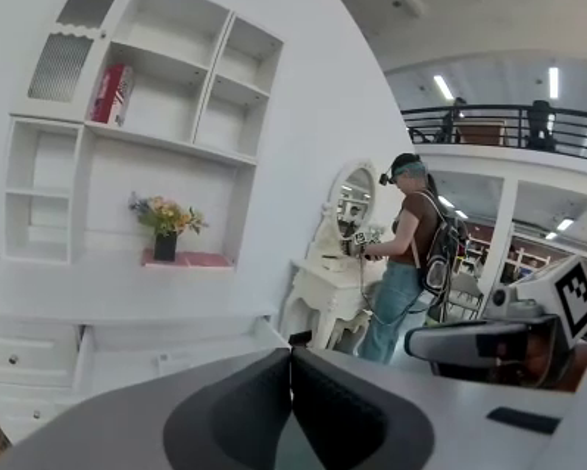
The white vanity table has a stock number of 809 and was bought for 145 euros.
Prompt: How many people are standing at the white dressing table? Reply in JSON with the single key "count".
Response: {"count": 1}

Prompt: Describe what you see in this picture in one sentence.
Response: Beyond your dark gripper fingers, a person wearing a cap and a backpack stands at a white vanity table with a mirror, next to a white shelving unit holding a vase of flowers and a red book.

Prompt: the depth at the spot at pixel [450, 159]? Use cm. Return JSON.
Response: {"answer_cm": 330.0}

Prompt: how far behind the red book near [109, 92], depth-wise, is the spot at pixel [330, 136]? Use cm. Return JSON.
Response: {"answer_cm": 87.1}

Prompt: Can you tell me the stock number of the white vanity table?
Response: The white vanity table's stock number is 809.

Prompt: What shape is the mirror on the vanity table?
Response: Oval

